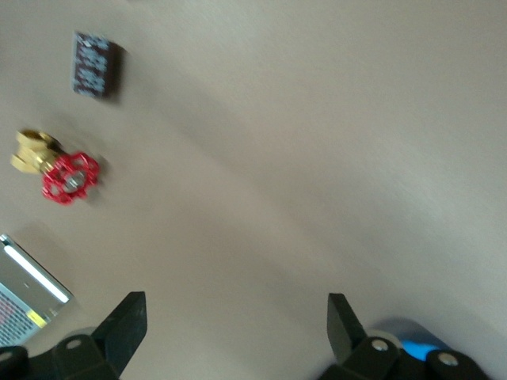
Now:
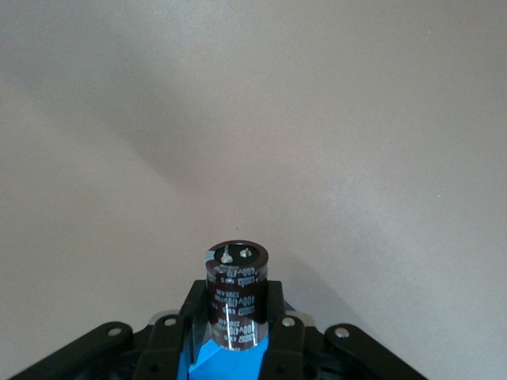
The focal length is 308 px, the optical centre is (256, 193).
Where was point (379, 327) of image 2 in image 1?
out of view
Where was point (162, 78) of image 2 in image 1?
[301, 144]
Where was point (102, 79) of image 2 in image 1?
[244, 153]
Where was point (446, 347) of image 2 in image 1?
out of view
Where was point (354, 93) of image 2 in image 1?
[496, 128]
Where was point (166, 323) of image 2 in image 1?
on the gripper
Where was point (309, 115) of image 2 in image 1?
[448, 156]
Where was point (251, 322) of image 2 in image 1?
moved
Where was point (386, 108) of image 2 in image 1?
out of view
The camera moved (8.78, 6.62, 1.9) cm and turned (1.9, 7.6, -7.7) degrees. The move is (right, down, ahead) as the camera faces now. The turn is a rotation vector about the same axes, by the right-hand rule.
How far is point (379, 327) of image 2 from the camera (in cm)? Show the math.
Match in image 1: out of view, so can't triangulate
Estimated depth ≈ 33.2 cm
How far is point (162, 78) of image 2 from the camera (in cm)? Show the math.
Match in image 1: (301, 144)
Lens distortion: small
Without the rotation = (301, 144) rotated by (-1.9, -7.6, 7.7) degrees = (265, 159)
Parallax in x = 265 − 162 = 103 px
Pixels from centre = 265 − 256 = 9 px
Depth = (focal length × move right − pixels from centre × move ahead) ÷ parallax = (308 × 8.78 − 9 × 1.9) ÷ 103 = (2704.24 − 17.1) ÷ 103 = 2687.14 ÷ 103 = 26.1 cm
